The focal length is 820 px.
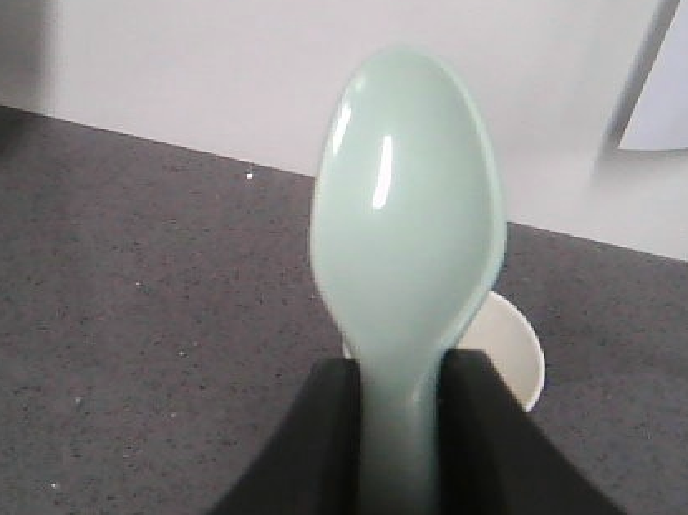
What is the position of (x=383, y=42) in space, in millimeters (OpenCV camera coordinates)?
(29, -157, 589)

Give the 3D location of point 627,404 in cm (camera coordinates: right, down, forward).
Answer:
(17.2, 9.0, 49.8)

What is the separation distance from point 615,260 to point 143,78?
0.390 m

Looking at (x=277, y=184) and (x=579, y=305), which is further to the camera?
(x=277, y=184)

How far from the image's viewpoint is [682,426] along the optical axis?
1.600ft

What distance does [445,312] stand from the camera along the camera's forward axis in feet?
0.401

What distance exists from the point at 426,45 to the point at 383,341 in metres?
0.496

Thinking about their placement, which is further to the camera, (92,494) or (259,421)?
(259,421)

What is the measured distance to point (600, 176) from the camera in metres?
0.625

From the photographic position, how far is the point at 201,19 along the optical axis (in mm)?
607

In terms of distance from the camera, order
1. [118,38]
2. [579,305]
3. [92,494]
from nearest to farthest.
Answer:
[92,494], [579,305], [118,38]

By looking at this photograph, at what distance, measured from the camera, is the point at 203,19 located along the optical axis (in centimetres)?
60.7

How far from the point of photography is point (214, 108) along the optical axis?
2.157ft

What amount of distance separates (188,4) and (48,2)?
0.110 m

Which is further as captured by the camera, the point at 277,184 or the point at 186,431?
the point at 277,184

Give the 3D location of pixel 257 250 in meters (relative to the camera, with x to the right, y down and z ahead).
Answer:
(-0.060, -0.005, 0.583)

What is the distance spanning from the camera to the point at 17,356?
49.8cm

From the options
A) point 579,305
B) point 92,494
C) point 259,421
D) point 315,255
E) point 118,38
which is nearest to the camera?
point 315,255

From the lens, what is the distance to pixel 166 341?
514mm

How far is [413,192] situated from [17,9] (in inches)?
23.41

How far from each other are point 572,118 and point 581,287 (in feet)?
0.418

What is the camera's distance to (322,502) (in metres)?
0.082

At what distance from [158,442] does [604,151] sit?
380 millimetres
